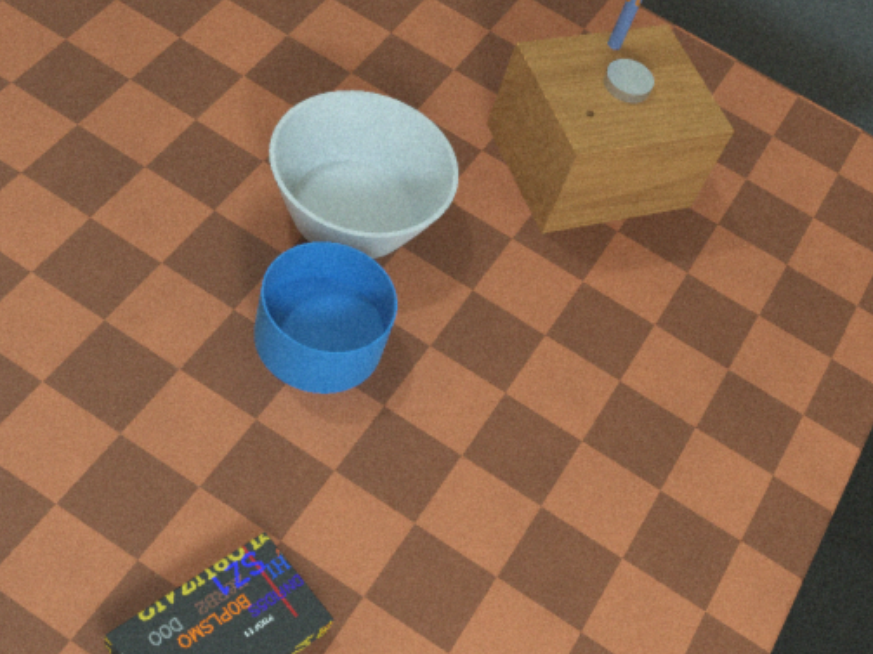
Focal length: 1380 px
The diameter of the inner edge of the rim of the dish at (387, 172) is 0.09 m.
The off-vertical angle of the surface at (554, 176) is 0 degrees.
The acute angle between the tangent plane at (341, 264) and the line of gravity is 0 degrees.
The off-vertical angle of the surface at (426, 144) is 20 degrees.
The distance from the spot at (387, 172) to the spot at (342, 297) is 0.09 m.
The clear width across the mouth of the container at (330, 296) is 0.06 m.
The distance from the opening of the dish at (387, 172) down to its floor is 0.04 m.
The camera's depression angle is 53 degrees.
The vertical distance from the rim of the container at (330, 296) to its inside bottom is 0.03 m.
